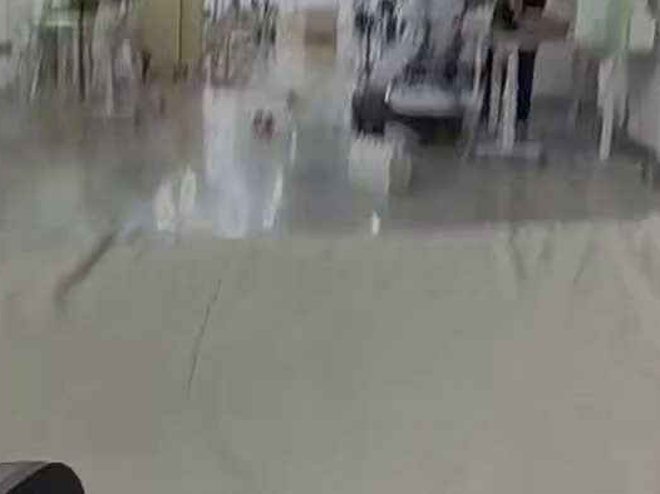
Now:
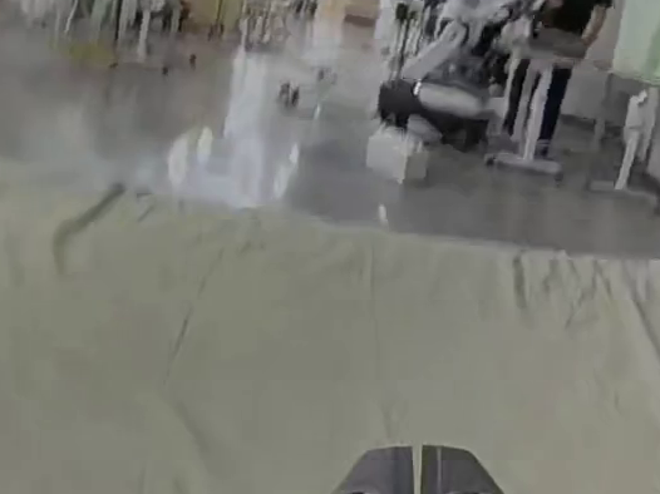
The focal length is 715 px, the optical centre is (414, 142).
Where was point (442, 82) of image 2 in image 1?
[411, 84]
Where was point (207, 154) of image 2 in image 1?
[193, 195]
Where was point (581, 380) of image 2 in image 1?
[594, 342]
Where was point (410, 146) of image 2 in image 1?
[391, 152]
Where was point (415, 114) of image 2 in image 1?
[391, 120]
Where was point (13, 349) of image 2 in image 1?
[29, 406]
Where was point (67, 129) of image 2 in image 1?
[50, 193]
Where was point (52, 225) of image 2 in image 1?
[48, 281]
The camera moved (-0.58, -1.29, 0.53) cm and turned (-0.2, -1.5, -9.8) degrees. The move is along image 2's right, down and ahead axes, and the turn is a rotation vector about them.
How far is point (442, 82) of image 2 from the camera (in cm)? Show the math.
Match in image 1: (411, 84)
Lens distortion: small
Corrected for the turn = (411, 84) rotated by (0.2, 1.5, 9.8) degrees = (440, 83)
Shift in x = 440 − 442 = -2 px, too small to triangulate
Estimated depth ≈ 447.5 cm
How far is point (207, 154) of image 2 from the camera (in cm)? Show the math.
Match in image 1: (193, 195)
Lens distortion: small
Corrected for the turn = (193, 195) rotated by (0.2, 1.5, 9.8) degrees = (208, 156)
Shift in y = 156 − 154 = 2 px, too small to triangulate
Estimated depth ≈ 334.0 cm
